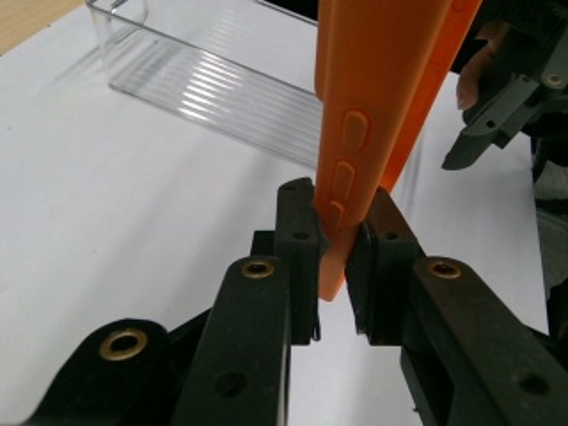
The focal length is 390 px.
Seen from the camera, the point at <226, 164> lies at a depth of 32.2 cm.
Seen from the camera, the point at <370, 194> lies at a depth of 8.4 cm.
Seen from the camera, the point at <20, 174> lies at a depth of 28.2 cm.
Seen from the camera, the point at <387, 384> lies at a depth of 24.1 cm.
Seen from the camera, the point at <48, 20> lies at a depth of 41.4 cm.
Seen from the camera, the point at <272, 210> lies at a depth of 30.4 cm.
